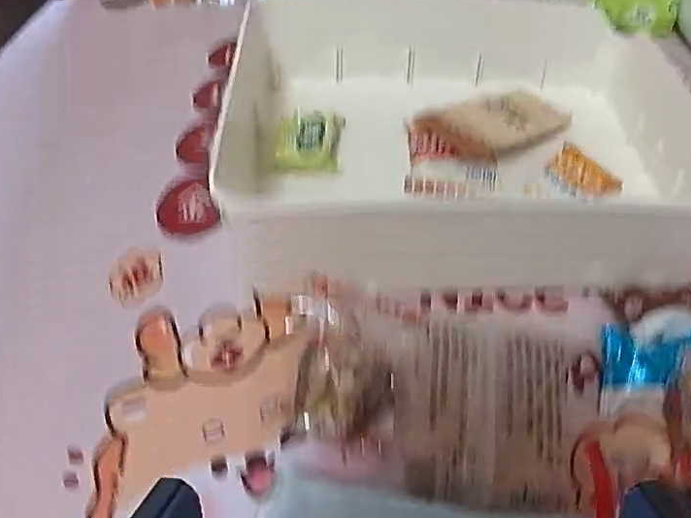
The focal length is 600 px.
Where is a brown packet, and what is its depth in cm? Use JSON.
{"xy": [505, 123], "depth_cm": 41.8}
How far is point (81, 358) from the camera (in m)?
0.313
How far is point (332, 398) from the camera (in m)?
0.283
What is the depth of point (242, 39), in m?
0.354
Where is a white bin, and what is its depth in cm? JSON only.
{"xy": [485, 240], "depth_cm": 30.9}
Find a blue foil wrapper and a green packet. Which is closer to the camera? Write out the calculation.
Blue foil wrapper: pixel (650, 356), depth ≈ 31.0 cm
Green packet: pixel (311, 143), depth ≈ 39.6 cm
Comparison: 31.0 < 39.6
Answer: blue foil wrapper
